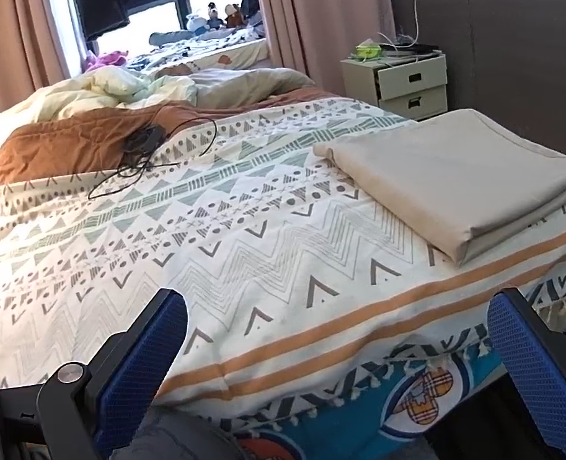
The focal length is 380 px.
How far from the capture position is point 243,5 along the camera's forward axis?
7.129 ft

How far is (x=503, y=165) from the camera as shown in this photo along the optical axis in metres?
0.560

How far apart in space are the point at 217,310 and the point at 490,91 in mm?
1674

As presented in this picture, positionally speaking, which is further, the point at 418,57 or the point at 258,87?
the point at 418,57

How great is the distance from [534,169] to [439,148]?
0.611 ft

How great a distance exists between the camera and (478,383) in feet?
1.660

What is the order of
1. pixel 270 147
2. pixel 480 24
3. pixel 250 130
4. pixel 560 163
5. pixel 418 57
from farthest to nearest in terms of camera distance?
pixel 418 57 > pixel 480 24 > pixel 250 130 > pixel 270 147 > pixel 560 163

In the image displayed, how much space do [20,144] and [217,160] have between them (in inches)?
28.67

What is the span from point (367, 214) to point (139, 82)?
121.1 cm

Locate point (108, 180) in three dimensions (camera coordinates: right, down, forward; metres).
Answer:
(-0.528, -0.132, 1.054)

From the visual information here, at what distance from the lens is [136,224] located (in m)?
0.740

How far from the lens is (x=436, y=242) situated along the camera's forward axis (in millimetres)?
468

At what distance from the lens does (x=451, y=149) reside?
0.638 meters

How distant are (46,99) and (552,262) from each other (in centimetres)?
146.3

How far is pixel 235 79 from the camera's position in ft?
4.841

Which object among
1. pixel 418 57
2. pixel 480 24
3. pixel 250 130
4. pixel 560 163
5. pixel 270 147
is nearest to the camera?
pixel 560 163

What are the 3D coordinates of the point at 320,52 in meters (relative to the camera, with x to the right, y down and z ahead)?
(0.193, -0.981, 1.949)

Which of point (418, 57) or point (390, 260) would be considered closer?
point (390, 260)

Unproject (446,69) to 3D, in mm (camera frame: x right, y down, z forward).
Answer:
(844, -833, 1739)

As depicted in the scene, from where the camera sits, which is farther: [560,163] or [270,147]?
[270,147]

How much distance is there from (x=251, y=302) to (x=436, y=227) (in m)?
0.253

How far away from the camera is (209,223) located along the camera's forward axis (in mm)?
662

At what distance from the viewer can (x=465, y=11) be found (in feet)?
4.725
